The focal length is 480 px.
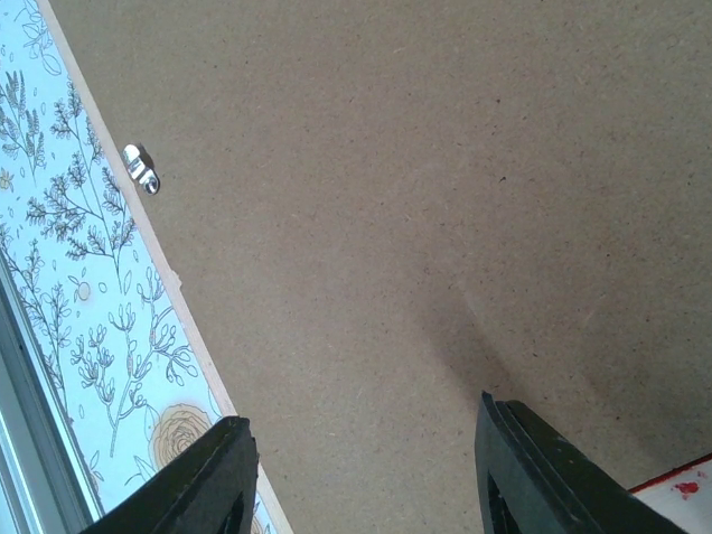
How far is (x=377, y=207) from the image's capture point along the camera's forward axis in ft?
0.488

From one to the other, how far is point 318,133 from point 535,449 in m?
0.119

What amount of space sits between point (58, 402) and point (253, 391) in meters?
0.141

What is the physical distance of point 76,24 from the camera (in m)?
0.213

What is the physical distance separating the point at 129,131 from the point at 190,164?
0.038 metres

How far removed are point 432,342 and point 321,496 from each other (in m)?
0.062

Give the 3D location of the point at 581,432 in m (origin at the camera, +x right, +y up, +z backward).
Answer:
(0.058, -0.042, -0.122)

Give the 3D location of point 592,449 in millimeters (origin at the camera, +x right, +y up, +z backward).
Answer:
(60, -46, -121)

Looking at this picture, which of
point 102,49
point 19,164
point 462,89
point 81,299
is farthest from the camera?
point 19,164

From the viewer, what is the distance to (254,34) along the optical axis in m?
0.172

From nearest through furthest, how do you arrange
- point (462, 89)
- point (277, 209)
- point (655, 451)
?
point (655, 451) → point (462, 89) → point (277, 209)

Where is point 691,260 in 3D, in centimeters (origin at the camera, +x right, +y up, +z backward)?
(8.0, 0.2, -11.5)

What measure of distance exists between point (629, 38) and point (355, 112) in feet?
0.254

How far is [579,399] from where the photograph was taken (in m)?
0.123

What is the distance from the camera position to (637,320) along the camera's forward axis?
0.389ft

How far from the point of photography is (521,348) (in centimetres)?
12.9

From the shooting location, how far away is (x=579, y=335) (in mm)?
124

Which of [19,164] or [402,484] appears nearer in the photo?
[402,484]

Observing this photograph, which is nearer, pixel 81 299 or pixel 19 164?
pixel 81 299

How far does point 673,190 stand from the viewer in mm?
117

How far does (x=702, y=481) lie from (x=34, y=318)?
0.949 ft

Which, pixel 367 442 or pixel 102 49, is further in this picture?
pixel 102 49

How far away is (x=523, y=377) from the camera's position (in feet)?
0.423
